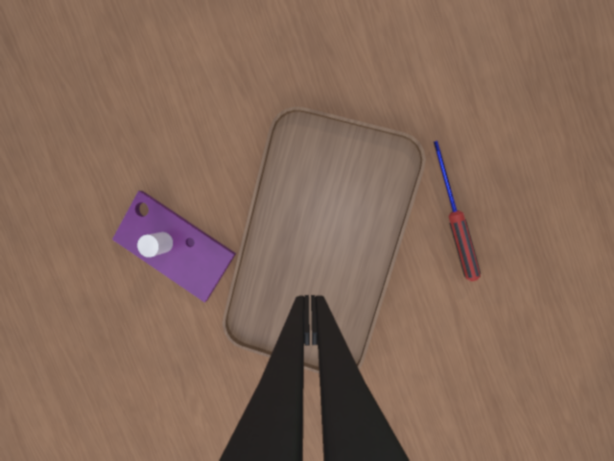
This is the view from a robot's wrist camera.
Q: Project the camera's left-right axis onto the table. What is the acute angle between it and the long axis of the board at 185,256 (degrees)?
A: 33 deg
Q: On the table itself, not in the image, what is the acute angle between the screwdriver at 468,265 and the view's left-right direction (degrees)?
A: 73 deg
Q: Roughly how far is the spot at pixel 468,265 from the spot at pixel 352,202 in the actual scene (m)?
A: 0.132 m
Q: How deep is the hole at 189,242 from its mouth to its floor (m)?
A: 0.005 m
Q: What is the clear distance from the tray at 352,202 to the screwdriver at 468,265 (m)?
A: 0.011 m
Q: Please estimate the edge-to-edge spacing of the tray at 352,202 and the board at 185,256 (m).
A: 0.006 m
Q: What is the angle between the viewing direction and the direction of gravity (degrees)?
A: 9 deg
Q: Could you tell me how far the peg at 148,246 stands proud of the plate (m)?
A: 0.028 m
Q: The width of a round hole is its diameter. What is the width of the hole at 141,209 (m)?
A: 0.017 m
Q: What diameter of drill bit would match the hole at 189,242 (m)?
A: 0.011 m
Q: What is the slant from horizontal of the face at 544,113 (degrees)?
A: 0 deg
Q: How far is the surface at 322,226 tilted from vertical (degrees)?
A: 90 deg
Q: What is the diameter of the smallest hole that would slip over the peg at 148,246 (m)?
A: 0.023 m
